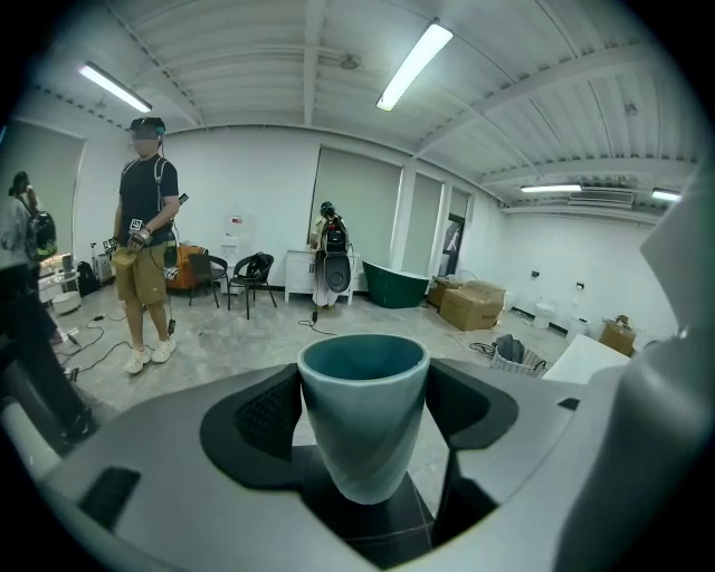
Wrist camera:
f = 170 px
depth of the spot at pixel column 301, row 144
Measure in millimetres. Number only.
2218
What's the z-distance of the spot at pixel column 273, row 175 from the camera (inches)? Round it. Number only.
88
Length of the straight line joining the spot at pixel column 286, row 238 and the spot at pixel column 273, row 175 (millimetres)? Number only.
1040
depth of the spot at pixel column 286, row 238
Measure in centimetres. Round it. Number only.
253
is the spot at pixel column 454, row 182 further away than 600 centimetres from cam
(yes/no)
no
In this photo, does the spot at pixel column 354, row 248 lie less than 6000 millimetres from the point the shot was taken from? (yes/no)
yes
